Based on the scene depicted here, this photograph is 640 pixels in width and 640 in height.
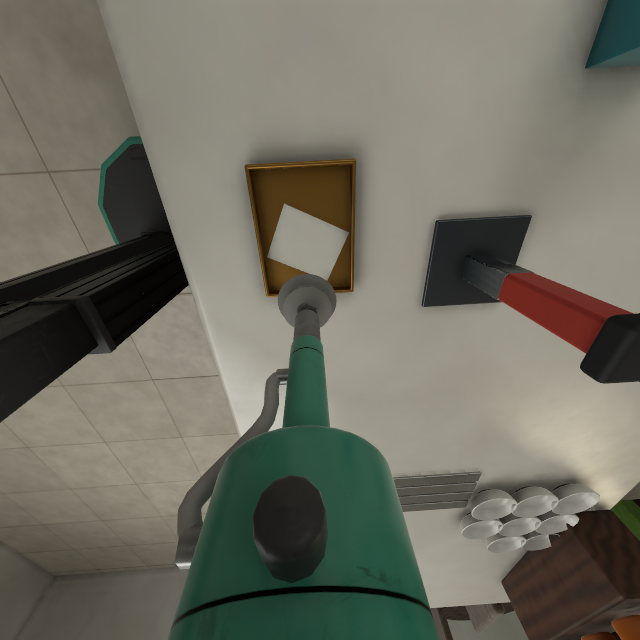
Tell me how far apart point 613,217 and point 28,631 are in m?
5.685

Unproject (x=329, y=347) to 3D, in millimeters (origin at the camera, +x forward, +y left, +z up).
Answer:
(466, -18, -52)

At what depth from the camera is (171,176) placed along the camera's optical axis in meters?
0.323

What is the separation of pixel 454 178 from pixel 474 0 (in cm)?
16.3

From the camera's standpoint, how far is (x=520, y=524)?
825mm

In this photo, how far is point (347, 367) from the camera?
492 mm

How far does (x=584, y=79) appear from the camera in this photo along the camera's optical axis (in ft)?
0.960

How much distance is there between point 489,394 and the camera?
545 mm

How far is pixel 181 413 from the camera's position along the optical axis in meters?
1.828

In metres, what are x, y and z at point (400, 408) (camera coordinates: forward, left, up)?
(0.556, -0.181, -0.199)

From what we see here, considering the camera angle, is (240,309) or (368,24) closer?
(368,24)

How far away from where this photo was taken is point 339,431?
65 mm

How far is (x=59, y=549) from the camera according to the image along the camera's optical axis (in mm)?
2801

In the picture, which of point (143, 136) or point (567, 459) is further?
point (567, 459)

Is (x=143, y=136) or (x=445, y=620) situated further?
(x=445, y=620)

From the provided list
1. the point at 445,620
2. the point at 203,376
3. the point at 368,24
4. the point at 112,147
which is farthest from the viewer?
the point at 445,620

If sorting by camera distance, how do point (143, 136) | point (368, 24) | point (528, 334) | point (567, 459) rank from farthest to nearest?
point (567, 459), point (528, 334), point (143, 136), point (368, 24)

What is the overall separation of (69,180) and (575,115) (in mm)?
1670

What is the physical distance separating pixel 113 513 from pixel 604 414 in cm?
373.6

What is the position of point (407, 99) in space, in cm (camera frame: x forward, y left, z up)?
(29.5, -10.4, 26.3)

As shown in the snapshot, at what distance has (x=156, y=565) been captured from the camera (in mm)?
3117

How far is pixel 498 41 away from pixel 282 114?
251 millimetres

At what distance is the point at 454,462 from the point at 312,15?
89.3cm
